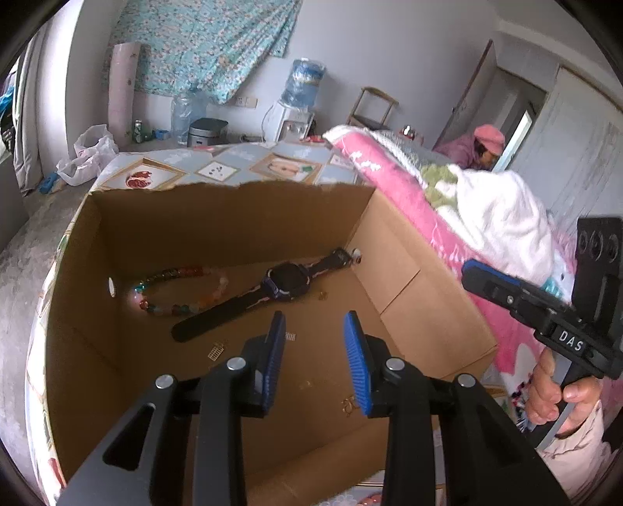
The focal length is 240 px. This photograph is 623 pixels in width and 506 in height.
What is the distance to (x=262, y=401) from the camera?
0.064m

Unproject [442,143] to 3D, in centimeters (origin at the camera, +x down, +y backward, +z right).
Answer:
(-118.6, -191.4, 129.8)

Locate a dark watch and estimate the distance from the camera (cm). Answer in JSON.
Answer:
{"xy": [286, 286], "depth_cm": 25.4}

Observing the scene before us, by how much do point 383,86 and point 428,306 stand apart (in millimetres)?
2242

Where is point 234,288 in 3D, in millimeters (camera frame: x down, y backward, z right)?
(28, -245, -82)

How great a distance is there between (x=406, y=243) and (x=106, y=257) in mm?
302

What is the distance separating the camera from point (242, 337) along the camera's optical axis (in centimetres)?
21.5

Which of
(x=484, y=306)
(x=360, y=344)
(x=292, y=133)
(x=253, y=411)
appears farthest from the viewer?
(x=292, y=133)

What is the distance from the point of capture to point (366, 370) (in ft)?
0.253

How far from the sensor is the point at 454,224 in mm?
469

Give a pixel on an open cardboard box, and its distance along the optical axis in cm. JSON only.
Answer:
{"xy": [409, 295], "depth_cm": 24.2}

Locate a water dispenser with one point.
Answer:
(300, 101)

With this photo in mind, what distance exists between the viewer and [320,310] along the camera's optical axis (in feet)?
0.871

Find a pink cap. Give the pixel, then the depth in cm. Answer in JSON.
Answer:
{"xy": [490, 134], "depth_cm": 100.8}

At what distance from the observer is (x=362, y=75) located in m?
1.552

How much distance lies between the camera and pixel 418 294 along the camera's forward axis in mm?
231

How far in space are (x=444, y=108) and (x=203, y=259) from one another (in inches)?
109.97

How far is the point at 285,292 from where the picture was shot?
25.0 centimetres

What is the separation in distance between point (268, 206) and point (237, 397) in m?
0.191

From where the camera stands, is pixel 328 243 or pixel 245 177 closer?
pixel 328 243

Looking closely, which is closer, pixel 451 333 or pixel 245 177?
pixel 451 333

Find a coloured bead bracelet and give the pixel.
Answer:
[182, 288]
